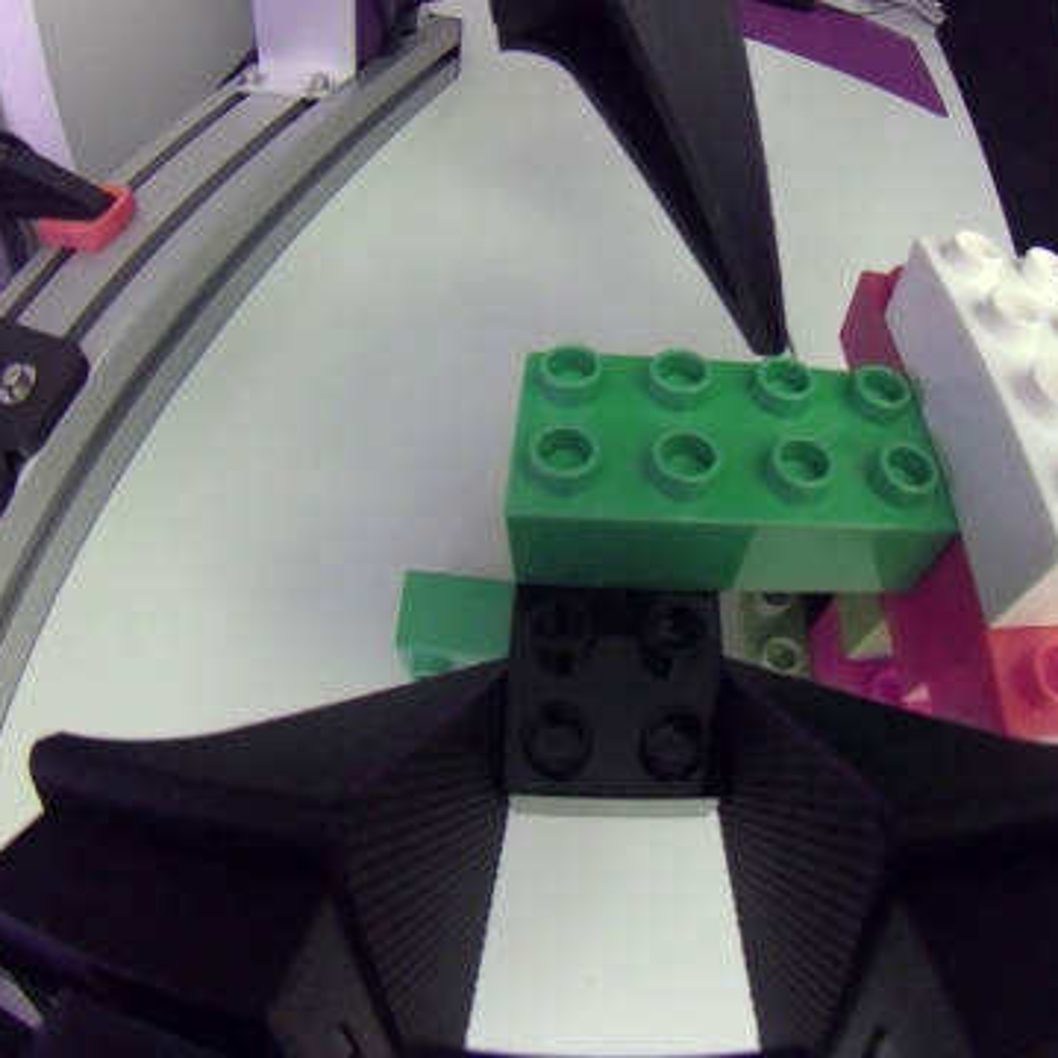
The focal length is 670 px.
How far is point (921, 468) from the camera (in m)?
0.10
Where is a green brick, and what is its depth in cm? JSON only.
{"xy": [712, 474], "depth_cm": 8.9}
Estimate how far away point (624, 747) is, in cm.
9.0
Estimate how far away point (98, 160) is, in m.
0.83
